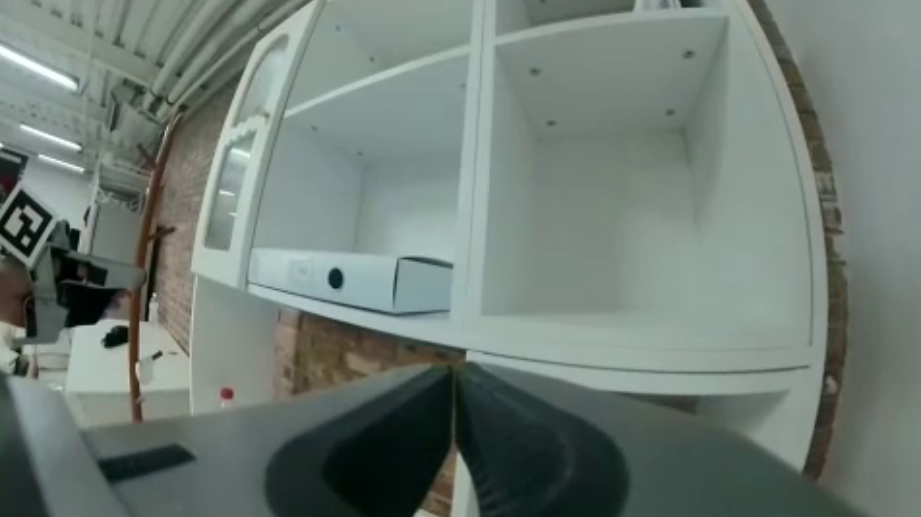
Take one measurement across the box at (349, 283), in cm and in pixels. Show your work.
Real span ≈ 6.4 cm
Edges: (348, 307), (352, 251)
Span in the image = √((352 - 348)² + (307 - 251)²) = 56 px
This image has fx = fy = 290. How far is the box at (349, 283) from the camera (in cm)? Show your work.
Distance = focal length · real span / span in the image = 290 · 6.4 / 56 = 33.1 cm
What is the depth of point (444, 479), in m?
0.514
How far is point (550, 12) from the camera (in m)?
0.528
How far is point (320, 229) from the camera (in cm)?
57.4
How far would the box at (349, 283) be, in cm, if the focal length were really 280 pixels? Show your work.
Distance = focal length · real span / span in the image = 280 · 6.4 / 56 = 32.0 cm
